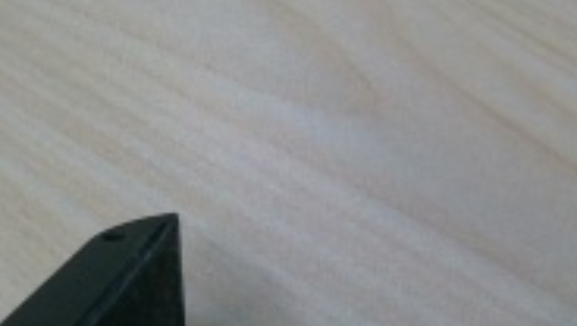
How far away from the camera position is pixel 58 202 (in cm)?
12.4

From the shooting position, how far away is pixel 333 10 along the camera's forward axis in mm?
144

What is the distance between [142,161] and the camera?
128mm

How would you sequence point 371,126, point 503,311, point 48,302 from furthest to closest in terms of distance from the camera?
1. point 371,126
2. point 503,311
3. point 48,302

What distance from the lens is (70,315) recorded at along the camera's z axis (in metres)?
0.067

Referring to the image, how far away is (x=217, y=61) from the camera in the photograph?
0.139 metres

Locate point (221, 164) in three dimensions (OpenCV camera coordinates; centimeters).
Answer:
(-1.2, 0.0, 12.6)

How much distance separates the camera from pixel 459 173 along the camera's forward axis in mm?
120

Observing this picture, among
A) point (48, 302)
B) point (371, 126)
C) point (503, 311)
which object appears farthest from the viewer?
point (371, 126)

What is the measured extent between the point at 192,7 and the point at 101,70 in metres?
0.023

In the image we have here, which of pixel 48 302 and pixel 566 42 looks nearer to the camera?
pixel 48 302

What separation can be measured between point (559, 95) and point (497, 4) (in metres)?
0.026

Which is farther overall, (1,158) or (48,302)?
(1,158)

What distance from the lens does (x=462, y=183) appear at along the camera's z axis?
119 millimetres

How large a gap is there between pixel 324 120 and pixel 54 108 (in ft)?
0.170

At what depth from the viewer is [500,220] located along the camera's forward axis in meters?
0.115

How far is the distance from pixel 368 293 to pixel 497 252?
0.075 ft

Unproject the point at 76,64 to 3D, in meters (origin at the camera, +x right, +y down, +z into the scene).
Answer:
(-0.042, -0.019, 0.142)

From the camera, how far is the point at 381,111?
0.129m

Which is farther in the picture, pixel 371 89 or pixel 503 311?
pixel 371 89

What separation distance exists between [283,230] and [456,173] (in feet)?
0.106

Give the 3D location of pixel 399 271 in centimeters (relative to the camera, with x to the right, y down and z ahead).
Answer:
(1.9, 1.8, 11.1)
